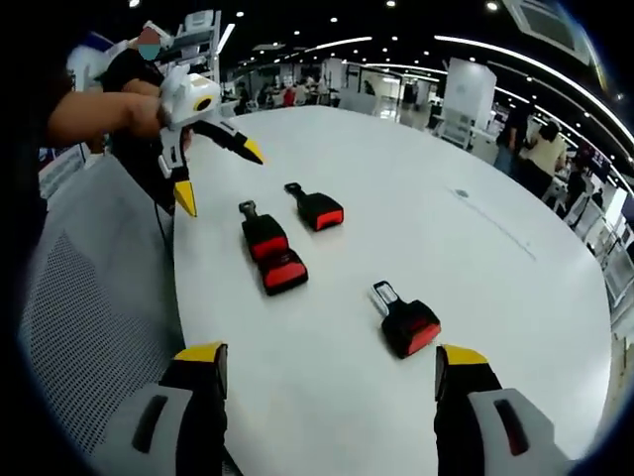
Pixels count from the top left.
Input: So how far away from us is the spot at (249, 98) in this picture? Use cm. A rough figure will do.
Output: 464 centimetres
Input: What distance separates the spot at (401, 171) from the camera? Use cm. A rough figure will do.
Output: 51 centimetres
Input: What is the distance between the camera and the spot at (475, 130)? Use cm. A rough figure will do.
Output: 205 centimetres
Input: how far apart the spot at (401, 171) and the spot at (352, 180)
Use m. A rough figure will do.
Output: 0.17 metres
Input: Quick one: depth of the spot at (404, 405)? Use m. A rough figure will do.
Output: 0.15 metres
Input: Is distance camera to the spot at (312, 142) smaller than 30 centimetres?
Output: no
